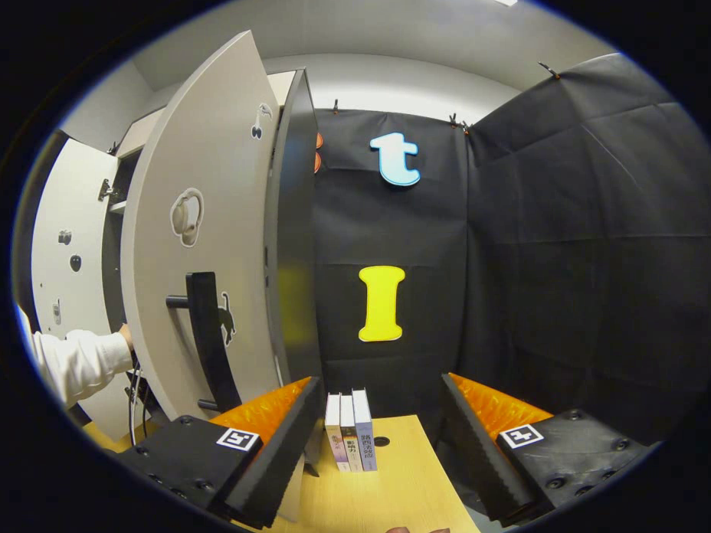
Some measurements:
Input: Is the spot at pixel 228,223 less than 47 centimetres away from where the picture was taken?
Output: yes
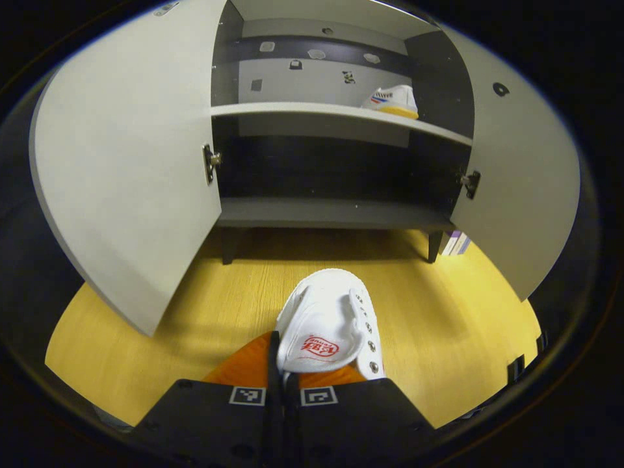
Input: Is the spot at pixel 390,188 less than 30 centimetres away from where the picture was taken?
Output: no
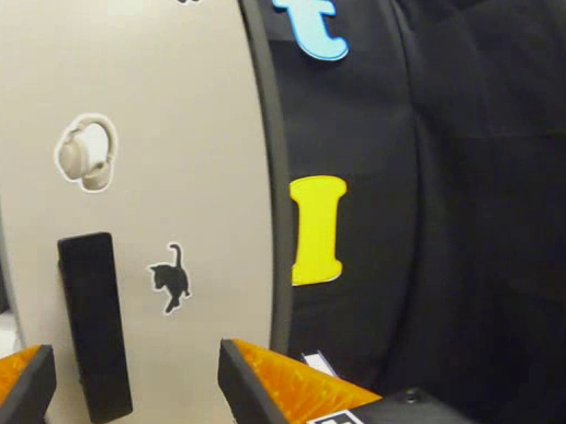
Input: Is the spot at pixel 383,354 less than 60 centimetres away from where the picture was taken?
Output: no
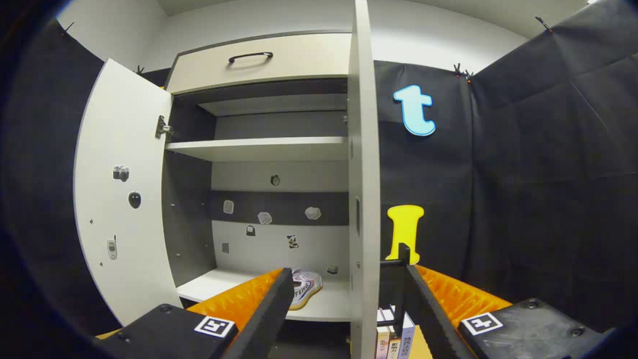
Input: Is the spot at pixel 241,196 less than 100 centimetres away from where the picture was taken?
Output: yes
